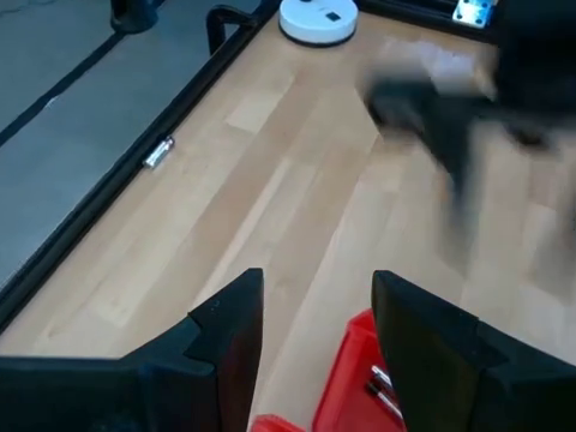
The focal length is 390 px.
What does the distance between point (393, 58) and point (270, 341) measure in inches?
18.62

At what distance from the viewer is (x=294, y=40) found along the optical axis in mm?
625

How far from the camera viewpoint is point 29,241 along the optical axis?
1345mm

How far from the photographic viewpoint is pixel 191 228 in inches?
16.54

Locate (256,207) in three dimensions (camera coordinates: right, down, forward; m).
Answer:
(-0.037, -0.010, 0.441)

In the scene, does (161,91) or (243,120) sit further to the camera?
(161,91)

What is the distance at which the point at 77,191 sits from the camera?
4.836 feet

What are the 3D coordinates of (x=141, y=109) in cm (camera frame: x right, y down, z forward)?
(-67.2, -48.4, 174.4)

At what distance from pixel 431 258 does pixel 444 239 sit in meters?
0.03

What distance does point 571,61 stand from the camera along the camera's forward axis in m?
0.18

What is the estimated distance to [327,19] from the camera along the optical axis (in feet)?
2.02

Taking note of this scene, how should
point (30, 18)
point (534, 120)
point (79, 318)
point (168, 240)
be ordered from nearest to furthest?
1. point (534, 120)
2. point (79, 318)
3. point (168, 240)
4. point (30, 18)

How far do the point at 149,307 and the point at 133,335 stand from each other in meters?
0.03

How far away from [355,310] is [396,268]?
2.57 inches

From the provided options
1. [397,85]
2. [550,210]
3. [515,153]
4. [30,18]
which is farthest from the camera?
[30,18]

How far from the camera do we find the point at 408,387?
80 mm

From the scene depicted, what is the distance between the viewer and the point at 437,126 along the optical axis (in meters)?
0.21

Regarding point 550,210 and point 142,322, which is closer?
point 142,322

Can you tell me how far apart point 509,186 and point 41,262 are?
525 millimetres

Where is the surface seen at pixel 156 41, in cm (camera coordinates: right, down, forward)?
(-70.1, -92.8, 203.7)

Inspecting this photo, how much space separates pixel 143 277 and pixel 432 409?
36.0 cm

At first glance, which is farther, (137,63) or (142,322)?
(137,63)

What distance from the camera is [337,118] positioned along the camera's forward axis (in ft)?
1.73
